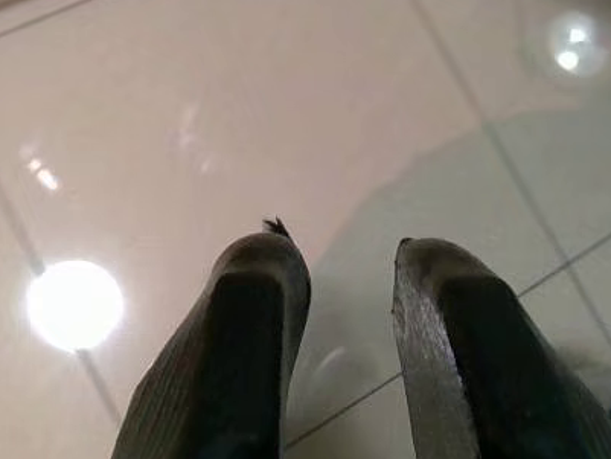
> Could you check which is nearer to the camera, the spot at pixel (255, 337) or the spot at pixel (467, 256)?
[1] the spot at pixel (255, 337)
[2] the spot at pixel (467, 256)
1
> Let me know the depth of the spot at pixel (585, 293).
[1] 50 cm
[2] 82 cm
2
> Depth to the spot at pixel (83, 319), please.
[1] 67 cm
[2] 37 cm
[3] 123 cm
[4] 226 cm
1
